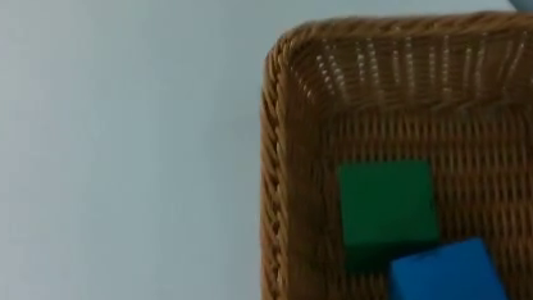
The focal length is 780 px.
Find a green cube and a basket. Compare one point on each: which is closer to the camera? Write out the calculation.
Green cube: pixel (386, 196), depth ≈ 41.7 cm
Basket: pixel (500, 98), depth ≈ 49.1 cm
Comparison: 41.7 < 49.1
Answer: green cube
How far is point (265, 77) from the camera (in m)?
0.449
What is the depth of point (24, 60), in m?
0.538
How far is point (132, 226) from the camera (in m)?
0.483
